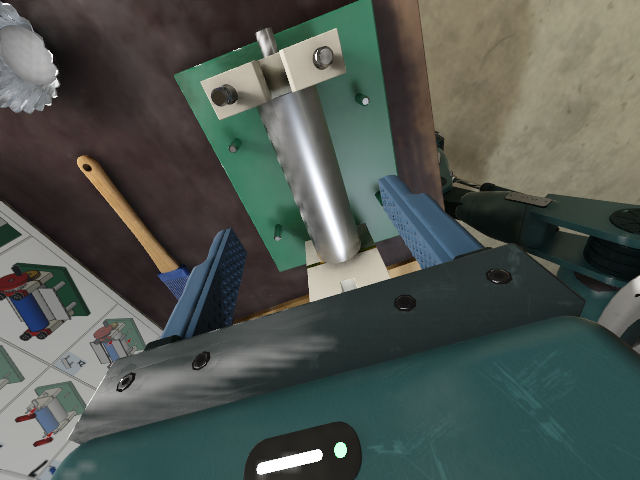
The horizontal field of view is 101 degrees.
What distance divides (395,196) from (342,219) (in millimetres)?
117

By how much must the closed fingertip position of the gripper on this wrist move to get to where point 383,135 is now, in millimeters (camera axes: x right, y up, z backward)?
(69, 90, -106)

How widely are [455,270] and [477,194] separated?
696 millimetres

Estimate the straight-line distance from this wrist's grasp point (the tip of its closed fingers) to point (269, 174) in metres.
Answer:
0.137

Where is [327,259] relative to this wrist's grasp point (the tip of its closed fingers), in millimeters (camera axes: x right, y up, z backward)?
(14, -32, -110)

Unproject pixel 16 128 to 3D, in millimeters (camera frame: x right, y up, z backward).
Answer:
(-281, 103, -242)

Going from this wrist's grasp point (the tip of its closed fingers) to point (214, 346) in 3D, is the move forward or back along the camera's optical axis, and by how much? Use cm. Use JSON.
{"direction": "back", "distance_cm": 8.6}

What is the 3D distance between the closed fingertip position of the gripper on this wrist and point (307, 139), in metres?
0.074

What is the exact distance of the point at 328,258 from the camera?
0.261 meters

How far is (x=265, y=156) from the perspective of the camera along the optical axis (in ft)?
0.849

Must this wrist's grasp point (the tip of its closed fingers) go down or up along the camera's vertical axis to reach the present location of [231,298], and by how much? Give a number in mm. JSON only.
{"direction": "down", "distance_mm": 41}

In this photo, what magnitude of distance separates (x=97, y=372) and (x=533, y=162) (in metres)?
1.660

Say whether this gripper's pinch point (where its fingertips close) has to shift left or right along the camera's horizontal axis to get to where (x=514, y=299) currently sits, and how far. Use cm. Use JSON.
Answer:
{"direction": "right", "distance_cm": 4.5}

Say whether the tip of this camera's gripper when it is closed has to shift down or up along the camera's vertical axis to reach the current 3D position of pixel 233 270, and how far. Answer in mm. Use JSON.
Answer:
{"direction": "down", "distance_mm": 29}

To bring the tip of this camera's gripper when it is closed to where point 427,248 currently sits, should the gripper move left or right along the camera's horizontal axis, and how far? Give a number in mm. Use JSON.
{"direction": "right", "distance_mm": 44}

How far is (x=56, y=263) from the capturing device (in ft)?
1.003

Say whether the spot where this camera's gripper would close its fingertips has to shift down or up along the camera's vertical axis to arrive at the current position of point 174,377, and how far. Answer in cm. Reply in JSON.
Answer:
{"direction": "down", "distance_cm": 4.5}

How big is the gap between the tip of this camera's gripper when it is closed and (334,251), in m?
0.105

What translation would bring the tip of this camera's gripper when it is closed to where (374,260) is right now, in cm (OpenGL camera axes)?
(6.0, -3.3, -10.3)

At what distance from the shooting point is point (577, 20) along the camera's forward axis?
94.0 centimetres
